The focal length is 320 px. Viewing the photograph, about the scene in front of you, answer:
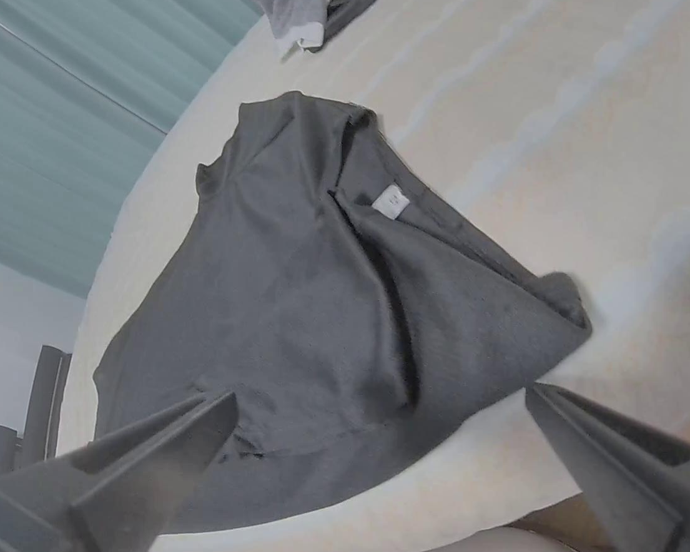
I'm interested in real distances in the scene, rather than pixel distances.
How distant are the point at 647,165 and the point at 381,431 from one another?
5.80 inches

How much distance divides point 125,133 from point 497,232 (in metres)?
1.988

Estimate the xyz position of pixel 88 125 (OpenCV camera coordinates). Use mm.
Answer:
(-1405, -750, 1368)

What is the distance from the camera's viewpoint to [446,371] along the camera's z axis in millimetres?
119

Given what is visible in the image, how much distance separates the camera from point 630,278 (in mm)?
85

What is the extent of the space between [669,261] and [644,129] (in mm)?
55

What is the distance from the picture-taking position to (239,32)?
125.2 cm

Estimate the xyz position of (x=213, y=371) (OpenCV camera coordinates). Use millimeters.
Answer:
(-97, 71, 230)

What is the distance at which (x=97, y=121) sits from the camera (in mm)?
1373

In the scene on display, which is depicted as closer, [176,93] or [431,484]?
[431,484]

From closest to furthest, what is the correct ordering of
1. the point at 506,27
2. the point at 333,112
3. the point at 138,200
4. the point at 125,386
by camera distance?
the point at 506,27 → the point at 333,112 → the point at 125,386 → the point at 138,200

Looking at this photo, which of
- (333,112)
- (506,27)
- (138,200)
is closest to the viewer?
(506,27)

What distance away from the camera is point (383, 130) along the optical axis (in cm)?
19.9

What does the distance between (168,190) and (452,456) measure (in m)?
0.720

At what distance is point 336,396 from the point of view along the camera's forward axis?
0.148 meters

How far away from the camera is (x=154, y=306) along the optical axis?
388 mm

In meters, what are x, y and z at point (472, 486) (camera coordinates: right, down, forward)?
(0.046, 0.080, 0.106)

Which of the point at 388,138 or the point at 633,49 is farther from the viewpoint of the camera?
the point at 388,138

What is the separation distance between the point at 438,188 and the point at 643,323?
10.7 centimetres

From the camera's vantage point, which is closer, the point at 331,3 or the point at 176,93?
the point at 331,3

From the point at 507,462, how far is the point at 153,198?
2.948 ft

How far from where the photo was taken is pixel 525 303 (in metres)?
0.104

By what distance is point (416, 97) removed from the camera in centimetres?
18.7
